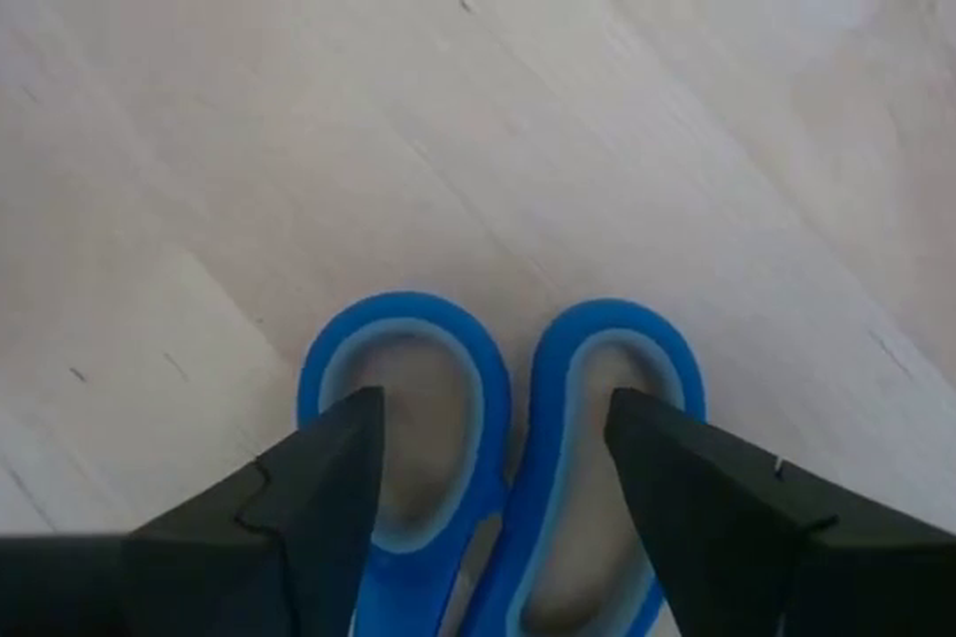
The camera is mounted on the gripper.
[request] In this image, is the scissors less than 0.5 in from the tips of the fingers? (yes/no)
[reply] No.
